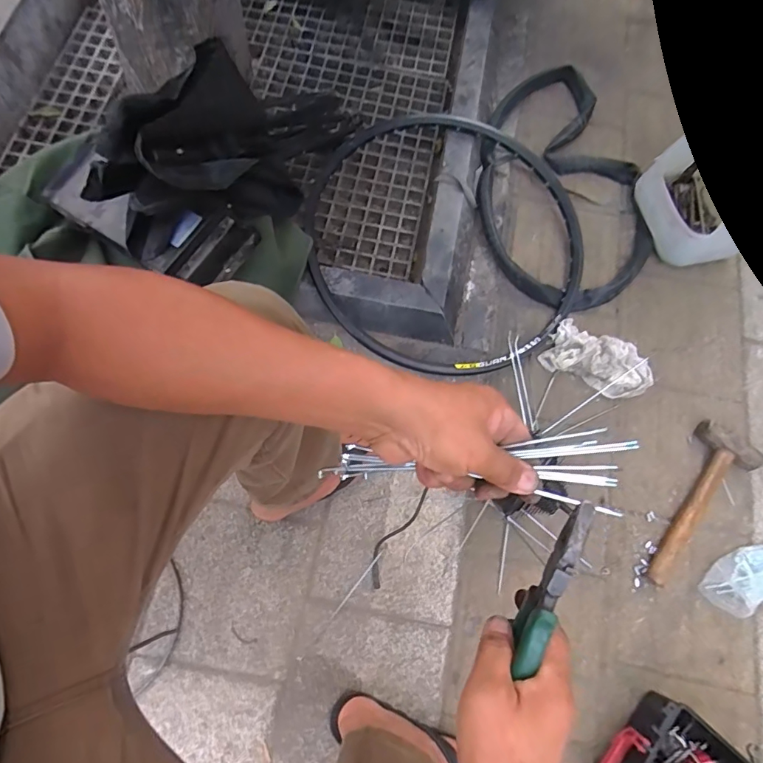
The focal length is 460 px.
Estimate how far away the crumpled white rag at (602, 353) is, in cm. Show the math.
Opposite edges: (551, 338), (653, 384)
Physical size ≈ 21.4 cm
Size in pixels = √((653 − 551)² + (384 − 338)²) = 112 px
Distance from the camera = focal length × physical size ÷ size in pixels = 460 × 21.4 ÷ 112 = 87.9 cm
